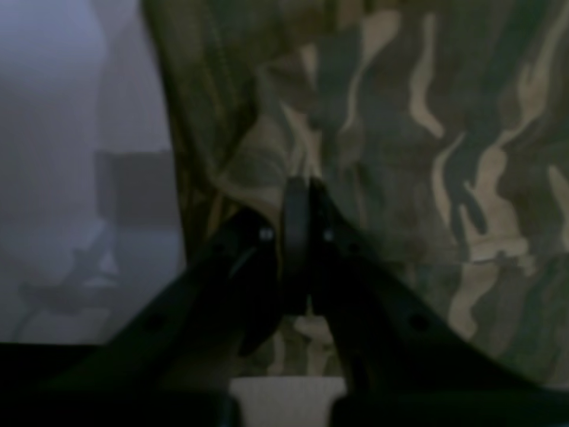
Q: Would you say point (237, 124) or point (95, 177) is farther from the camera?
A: point (95, 177)
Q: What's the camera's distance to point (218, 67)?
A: ~12.6 cm
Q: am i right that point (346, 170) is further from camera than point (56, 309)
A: no
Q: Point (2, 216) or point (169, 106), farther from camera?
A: point (2, 216)
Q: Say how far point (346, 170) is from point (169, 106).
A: ~7.9 cm
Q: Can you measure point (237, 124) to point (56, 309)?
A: ~15.1 cm
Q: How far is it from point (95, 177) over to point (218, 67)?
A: ~8.0 cm
